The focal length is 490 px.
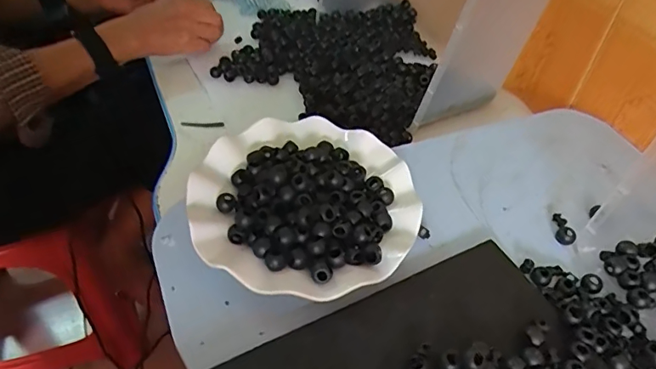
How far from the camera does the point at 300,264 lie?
0.359m

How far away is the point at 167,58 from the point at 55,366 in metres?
0.626

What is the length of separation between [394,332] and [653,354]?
7.05 inches

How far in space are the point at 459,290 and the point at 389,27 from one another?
497 mm

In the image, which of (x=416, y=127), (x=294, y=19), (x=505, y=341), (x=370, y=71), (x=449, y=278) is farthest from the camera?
(x=294, y=19)

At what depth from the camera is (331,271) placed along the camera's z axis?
0.355 meters

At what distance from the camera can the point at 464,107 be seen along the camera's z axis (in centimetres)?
61.7

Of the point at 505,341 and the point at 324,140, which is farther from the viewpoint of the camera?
the point at 324,140

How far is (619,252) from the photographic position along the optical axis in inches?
15.63

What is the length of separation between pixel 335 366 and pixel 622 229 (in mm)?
273

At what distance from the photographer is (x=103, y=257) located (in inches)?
34.19

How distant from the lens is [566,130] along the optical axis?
0.531m

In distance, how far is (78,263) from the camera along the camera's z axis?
2.823ft

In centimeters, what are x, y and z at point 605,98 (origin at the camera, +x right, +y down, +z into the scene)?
(33.0, -10.2, 58.2)

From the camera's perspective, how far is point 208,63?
26.81 inches

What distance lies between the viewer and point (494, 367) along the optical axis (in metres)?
0.317

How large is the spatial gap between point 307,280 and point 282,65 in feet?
1.269

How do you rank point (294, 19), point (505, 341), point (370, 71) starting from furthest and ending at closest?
point (294, 19), point (370, 71), point (505, 341)

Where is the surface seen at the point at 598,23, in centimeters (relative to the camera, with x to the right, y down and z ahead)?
(31.7, -18.9, 57.3)

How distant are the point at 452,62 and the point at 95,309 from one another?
0.783 metres

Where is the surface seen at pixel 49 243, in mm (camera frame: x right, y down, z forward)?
(-419, 89, 736)

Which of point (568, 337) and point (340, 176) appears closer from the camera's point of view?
point (568, 337)

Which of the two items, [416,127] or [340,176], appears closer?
[340,176]
